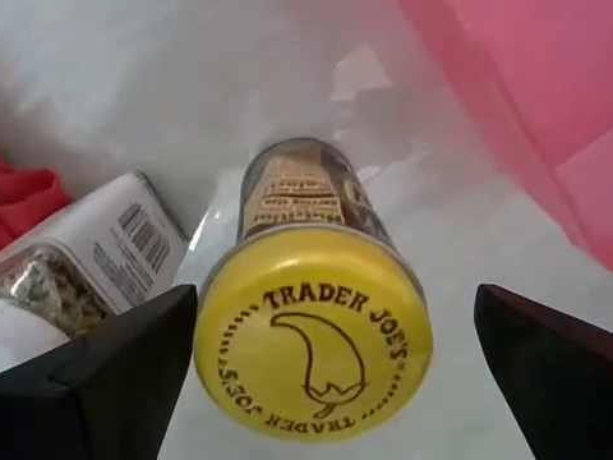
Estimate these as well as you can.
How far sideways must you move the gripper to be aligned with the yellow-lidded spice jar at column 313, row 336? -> 0.8 cm left.
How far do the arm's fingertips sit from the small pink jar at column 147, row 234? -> I can't spot any small pink jar.
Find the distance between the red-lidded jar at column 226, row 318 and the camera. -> I can't spot any red-lidded jar.
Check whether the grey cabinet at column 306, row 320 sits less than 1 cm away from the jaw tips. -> No grey cabinet in view, so I can't say.
